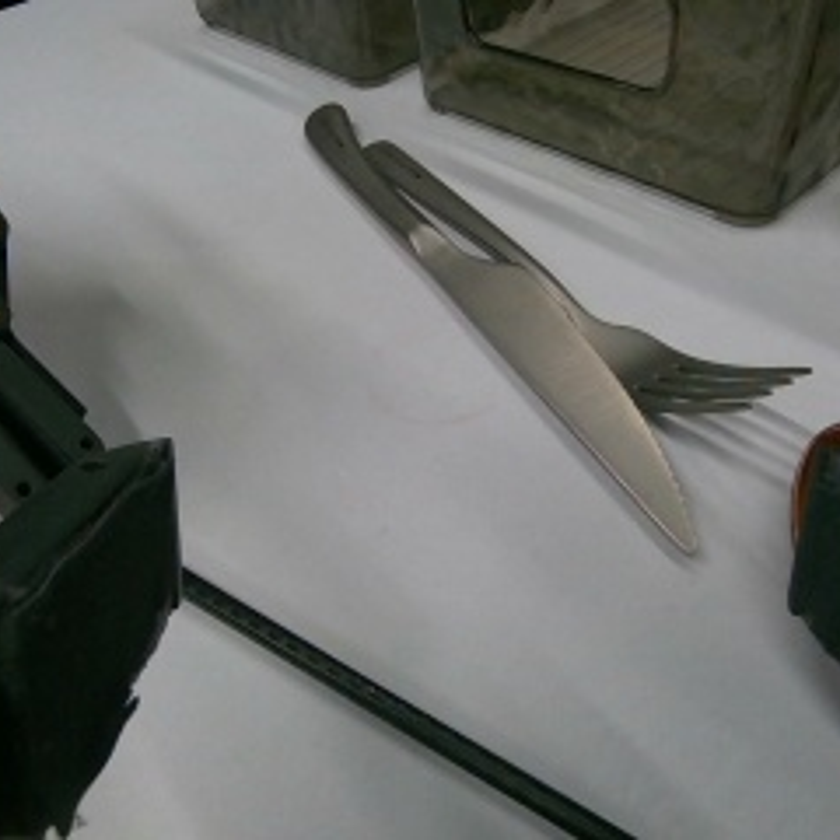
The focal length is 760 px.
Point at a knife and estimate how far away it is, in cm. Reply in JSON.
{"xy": [526, 323], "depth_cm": 19.8}
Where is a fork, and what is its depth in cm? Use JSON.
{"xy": [680, 383], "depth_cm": 17.8}
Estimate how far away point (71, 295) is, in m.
0.250
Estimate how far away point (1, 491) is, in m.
0.159
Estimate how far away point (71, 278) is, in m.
0.258
